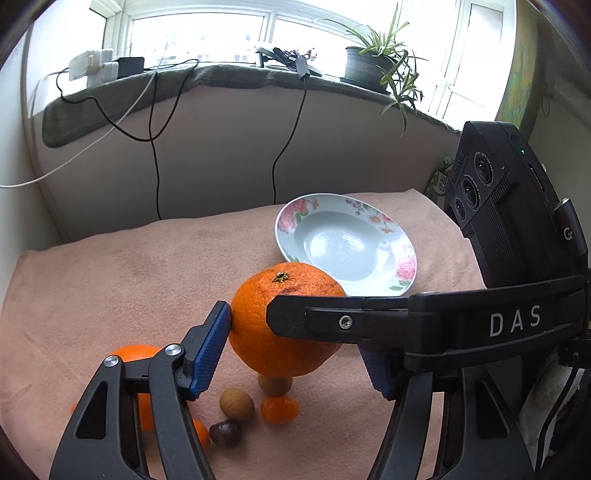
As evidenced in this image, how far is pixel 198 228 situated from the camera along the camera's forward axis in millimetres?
273

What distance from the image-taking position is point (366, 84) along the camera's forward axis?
1.459 feet

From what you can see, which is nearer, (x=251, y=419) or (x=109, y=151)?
(x=251, y=419)

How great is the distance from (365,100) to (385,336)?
0.529 m

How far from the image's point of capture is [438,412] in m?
0.143

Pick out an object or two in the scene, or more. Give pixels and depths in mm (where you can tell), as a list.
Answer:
- large orange (266, 348): 102 mm
- brown longan (236, 404): 130 mm
- empty floral plate (347, 243): 296 mm
- pink cloth (129, 265): 212 mm
- potted plant (373, 63)
- dark fruit (225, 434): 111 mm

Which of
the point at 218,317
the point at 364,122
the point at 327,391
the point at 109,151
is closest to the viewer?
the point at 218,317

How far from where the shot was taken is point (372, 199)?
40.5 centimetres

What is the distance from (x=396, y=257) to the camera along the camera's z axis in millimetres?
270

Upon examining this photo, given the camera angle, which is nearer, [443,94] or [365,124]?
[365,124]

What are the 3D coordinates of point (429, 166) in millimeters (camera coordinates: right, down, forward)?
(518, -297, 703)

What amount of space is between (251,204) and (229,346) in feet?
1.142

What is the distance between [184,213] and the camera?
41.4 cm

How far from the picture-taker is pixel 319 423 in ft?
0.457

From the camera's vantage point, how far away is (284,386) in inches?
5.80

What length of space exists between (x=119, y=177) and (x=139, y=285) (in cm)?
24.0

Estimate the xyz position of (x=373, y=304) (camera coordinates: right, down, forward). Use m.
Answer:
(0.028, 0.020, 0.071)

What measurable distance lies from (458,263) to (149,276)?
1.512ft
